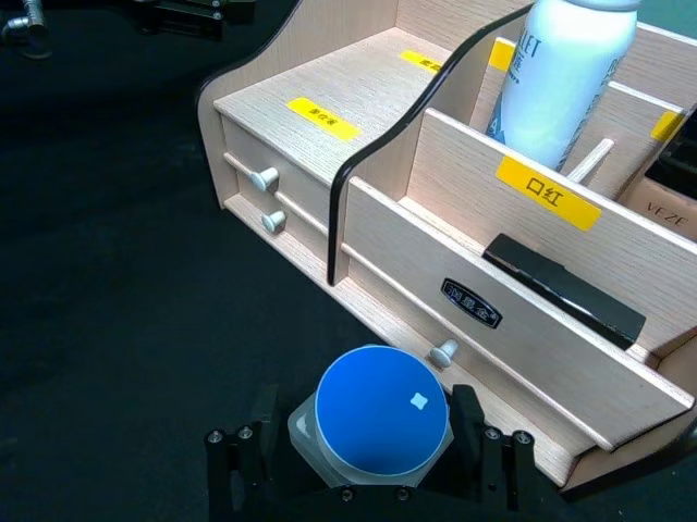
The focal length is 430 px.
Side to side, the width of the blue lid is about 5 cm.
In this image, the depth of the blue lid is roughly 17 cm.
